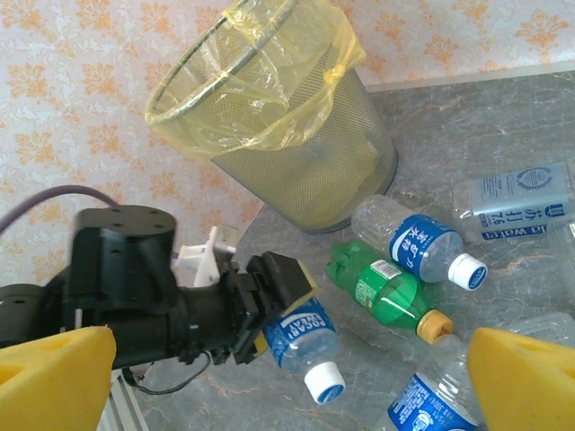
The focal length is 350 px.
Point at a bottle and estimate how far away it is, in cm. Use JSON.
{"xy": [422, 244], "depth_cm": 35.0}
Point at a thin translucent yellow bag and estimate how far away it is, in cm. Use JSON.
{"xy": [225, 101], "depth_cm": 34.6}
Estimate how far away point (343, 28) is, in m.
0.384
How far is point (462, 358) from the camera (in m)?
0.283
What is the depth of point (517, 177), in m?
0.336
